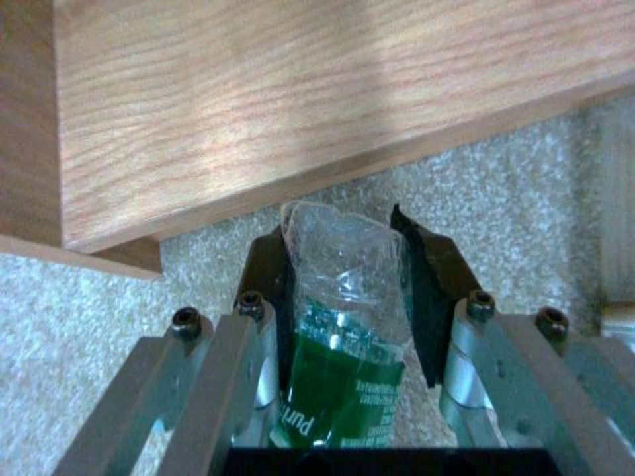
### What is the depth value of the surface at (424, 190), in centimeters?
19.6

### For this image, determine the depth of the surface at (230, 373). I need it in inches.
2.7

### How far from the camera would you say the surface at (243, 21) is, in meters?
0.141

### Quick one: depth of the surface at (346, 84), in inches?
5.2

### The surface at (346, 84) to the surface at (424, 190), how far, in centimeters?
8.6

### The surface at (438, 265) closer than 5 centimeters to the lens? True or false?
false

